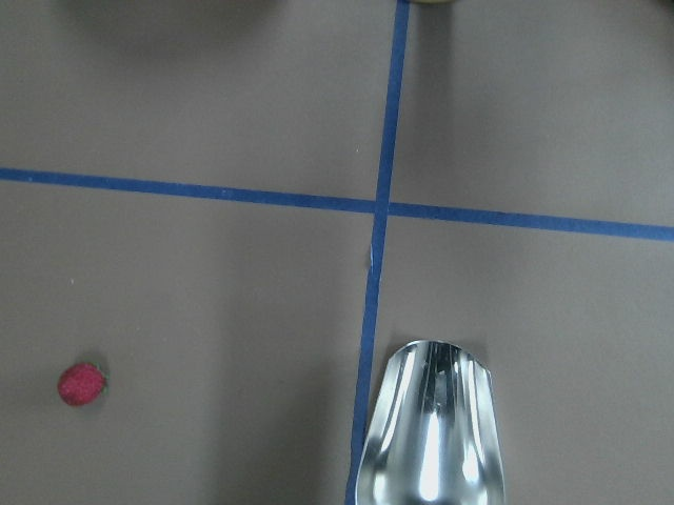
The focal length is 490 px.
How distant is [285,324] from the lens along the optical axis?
371mm

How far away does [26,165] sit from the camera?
0.398 metres

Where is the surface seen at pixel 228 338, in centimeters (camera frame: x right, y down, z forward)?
(-8.5, 6.7, 37.6)

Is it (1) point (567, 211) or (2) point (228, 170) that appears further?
(2) point (228, 170)

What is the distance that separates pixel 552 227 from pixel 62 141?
389 mm

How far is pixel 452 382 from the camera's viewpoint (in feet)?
1.126

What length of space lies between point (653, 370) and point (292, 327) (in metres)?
0.260

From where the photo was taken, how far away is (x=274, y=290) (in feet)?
1.224

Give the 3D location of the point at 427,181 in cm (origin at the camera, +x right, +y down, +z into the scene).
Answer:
(6.6, -5.2, 36.4)

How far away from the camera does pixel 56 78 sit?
15.67 inches

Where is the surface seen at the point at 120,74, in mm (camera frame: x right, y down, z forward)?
(-176, -143, 392)

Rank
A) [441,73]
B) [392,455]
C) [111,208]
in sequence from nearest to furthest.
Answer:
1. [392,455]
2. [441,73]
3. [111,208]

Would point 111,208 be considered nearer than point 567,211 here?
No

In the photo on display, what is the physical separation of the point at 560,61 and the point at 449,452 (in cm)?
29.1

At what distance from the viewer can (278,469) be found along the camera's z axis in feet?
1.207

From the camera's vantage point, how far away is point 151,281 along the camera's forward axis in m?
0.384

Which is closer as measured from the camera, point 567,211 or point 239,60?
point 567,211

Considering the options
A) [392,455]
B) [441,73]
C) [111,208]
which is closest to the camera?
[392,455]

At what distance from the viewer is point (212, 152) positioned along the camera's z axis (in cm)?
38.2

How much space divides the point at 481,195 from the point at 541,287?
8.0 centimetres

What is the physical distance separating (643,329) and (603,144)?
0.444 ft

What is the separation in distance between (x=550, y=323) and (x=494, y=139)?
14.0 cm

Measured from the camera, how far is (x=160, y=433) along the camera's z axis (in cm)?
37.8
